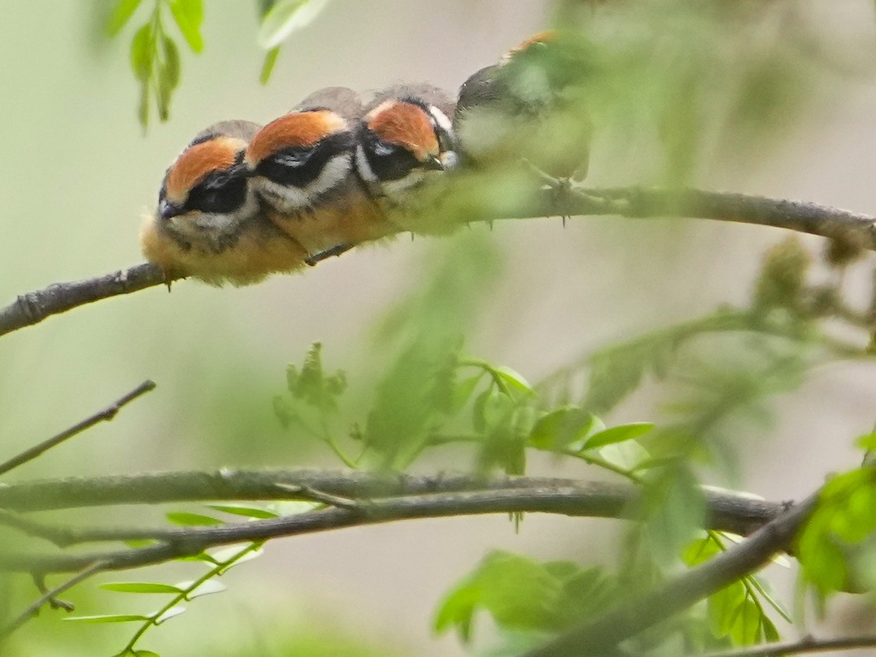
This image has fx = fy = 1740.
Between the tree branch at (356,513) and the small bird at (215,216), the one lying at greater depth is the small bird.
The small green leaflet at (106,618) has a depth from the camera of 35.5 cm.
Point (741,71) sits 24.9 cm from the camera.
When point (702,156) and point (187,360) are compared by distance to the camera, the closer is point (702,156).
